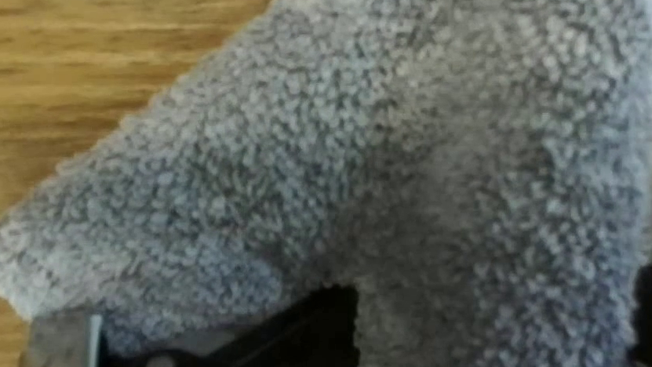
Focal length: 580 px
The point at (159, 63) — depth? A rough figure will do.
Somewhere near 13 centimetres.
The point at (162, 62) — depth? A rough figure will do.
Somewhere near 13 centimetres.
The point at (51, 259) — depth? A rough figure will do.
Somewhere near 12 centimetres.
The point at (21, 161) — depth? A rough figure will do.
Somewhere near 13 centimetres.
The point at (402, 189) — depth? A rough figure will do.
Somewhere near 12 centimetres.
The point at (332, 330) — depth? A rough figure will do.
Somewhere near 12 centimetres.
